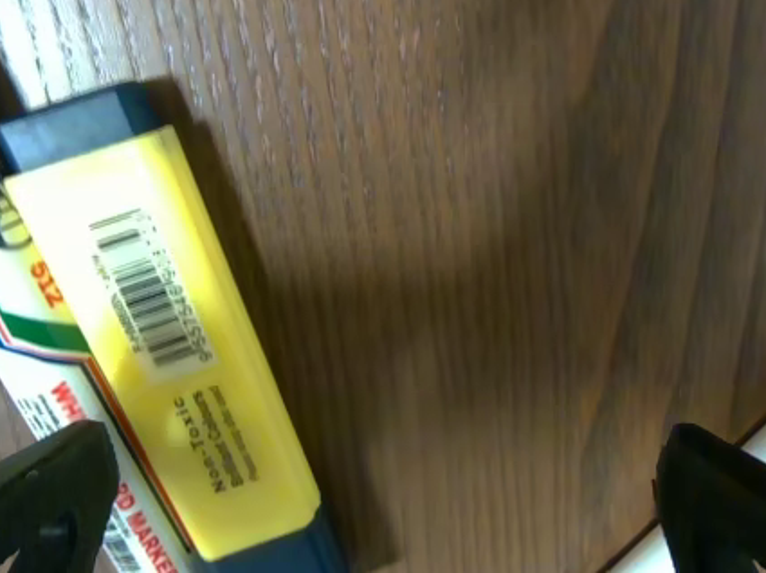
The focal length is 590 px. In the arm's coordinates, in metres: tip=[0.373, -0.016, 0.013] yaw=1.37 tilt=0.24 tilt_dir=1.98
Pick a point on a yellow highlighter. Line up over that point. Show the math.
Yellow highlighter: pixel (101, 186)
Spot straight below the gripper: (352, 378)
Offset right in the picture ≈ -0.040 m
Offset up in the picture ≈ 0.044 m
Picture right, in the arm's axes = (cos(yaw), sin(yaw)) = (cos(1.37), sin(1.37)) = (0.199, 0.980)
Picture up, in the arm's axes = (-sin(yaw), cos(yaw)) = (-0.980, 0.199)
Move = offset right · picture right + offset up · picture up = -0.040 · (0.199, 0.980) + 0.044 · (-0.980, 0.199) = (-0.051, -0.030) m
Goal = tip + move = (0.373, -0.016) + (-0.051, -0.030) = (0.322, -0.046) m
Distance to move = √((-0.051)² + (-0.030)²) = 0.059 m
Already lined up (within 0.02 m)? 0.059 ≥ 0.02, so no
